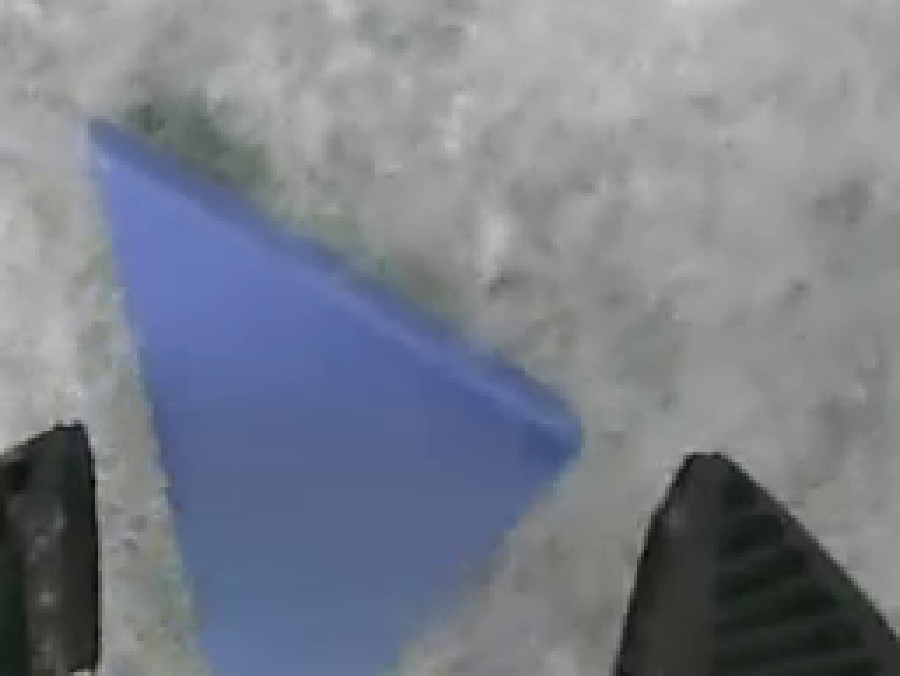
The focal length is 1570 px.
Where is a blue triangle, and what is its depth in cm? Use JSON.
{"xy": [313, 450], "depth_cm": 12.4}
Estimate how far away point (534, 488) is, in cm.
12.5
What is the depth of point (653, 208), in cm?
12.9
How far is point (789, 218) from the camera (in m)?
0.130
